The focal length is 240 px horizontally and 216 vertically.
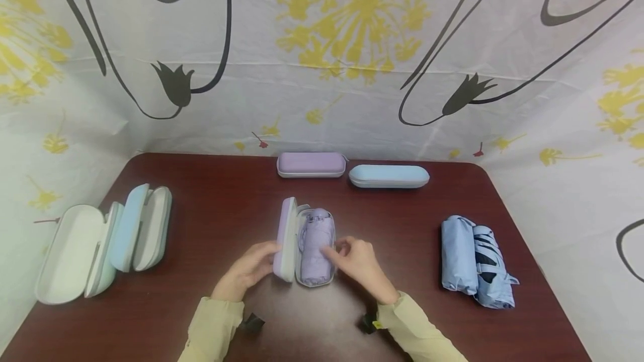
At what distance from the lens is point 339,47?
0.427 meters

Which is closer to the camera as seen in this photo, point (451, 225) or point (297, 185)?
point (451, 225)

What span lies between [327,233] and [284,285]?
14.0 centimetres

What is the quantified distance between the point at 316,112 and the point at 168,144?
1.342 feet

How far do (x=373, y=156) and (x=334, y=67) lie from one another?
316 mm

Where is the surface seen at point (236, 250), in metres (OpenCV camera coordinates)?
(-0.176, 0.171, 0.527)

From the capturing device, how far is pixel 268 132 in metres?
0.600

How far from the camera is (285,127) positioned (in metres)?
0.587

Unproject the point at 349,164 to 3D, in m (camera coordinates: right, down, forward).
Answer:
(0.093, -0.051, 0.689)

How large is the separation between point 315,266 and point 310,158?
0.286m

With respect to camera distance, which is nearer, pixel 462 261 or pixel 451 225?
pixel 462 261

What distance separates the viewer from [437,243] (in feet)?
1.796

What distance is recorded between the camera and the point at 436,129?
0.600 meters

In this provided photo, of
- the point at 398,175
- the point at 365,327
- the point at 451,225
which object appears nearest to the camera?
the point at 365,327

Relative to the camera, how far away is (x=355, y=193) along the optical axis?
0.618 meters

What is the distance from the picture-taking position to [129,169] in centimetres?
62.5

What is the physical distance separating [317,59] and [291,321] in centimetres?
53.5

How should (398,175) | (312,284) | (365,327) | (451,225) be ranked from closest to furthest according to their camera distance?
(365,327)
(312,284)
(451,225)
(398,175)

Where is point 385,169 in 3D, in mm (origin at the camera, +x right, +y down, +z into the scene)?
(172, -31, 601)

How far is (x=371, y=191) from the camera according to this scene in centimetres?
62.1

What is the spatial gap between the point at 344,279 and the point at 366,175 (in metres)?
0.267

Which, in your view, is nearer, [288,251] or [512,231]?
[288,251]

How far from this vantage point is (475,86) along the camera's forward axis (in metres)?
0.494
